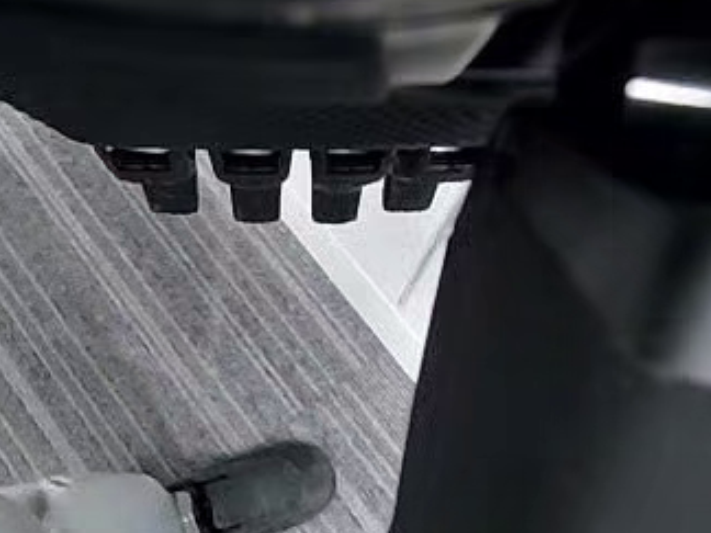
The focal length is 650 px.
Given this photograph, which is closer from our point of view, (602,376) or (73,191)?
(602,376)

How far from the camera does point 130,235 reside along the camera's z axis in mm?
588

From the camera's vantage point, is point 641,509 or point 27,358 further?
point 27,358

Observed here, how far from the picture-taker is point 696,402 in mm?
43

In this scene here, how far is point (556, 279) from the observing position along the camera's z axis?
47 mm

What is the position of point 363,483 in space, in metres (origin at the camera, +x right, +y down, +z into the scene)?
(0.006, 0.182, 0.541)

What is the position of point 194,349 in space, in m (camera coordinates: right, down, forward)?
(-0.141, 0.073, 0.561)

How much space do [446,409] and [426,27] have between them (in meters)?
0.031

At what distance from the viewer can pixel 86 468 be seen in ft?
1.710

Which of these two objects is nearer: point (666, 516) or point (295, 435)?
point (666, 516)

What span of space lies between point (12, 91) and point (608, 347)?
0.183 ft

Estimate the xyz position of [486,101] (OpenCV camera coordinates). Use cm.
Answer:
(1.1, -1.4, 6.0)

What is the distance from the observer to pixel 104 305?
566 millimetres

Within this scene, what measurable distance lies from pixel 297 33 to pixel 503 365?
0.102 ft

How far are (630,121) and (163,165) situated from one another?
0.249 feet

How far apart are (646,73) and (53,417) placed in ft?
1.886

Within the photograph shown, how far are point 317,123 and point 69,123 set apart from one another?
0.087 ft

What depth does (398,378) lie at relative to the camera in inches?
22.47

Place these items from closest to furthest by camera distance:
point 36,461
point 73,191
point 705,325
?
point 705,325
point 36,461
point 73,191

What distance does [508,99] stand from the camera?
2.32 inches

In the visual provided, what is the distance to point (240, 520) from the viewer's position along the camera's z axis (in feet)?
1.628

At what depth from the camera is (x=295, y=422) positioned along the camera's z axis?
0.550 metres

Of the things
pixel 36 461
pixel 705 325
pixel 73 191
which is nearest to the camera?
pixel 705 325
